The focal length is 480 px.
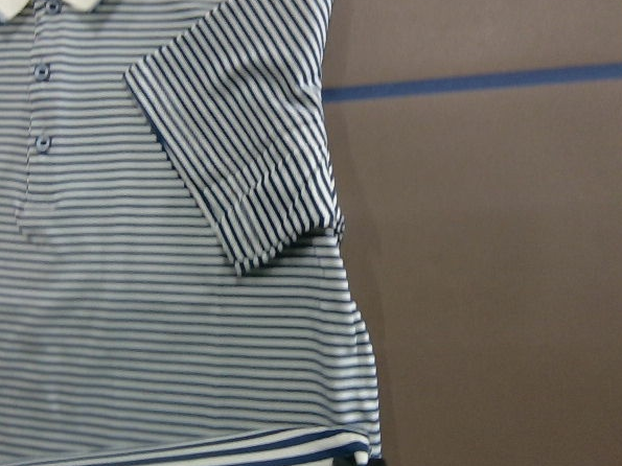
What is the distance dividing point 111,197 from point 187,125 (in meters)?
0.072

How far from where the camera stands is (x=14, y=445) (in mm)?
326

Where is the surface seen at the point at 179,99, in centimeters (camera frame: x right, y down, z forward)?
(-8.8, -8.9, 32.3)

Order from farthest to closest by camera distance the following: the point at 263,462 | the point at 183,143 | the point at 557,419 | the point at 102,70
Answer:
the point at 102,70, the point at 183,143, the point at 557,419, the point at 263,462

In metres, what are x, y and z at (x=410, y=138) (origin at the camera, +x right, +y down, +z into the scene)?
(0.064, -0.061, 0.308)

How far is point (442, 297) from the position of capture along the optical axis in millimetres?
297

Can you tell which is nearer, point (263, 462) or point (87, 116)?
point (263, 462)

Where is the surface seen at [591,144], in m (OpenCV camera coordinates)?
(0.171, -0.054, 0.291)

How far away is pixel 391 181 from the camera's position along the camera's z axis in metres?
0.308

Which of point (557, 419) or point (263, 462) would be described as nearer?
point (263, 462)

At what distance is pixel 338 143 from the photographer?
315mm

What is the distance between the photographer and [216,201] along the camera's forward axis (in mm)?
311

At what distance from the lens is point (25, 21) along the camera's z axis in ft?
1.167

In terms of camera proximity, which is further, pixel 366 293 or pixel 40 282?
pixel 40 282

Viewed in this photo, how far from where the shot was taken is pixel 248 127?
310mm

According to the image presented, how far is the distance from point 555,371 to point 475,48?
0.205 metres

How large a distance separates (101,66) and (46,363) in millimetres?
208

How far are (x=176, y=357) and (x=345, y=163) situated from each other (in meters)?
0.166

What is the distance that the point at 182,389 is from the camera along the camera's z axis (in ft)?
1.012

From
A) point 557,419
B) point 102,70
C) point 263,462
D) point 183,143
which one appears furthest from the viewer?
point 102,70

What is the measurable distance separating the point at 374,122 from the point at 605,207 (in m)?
0.149

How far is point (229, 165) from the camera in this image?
1.022ft

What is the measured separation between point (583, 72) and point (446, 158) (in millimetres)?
98
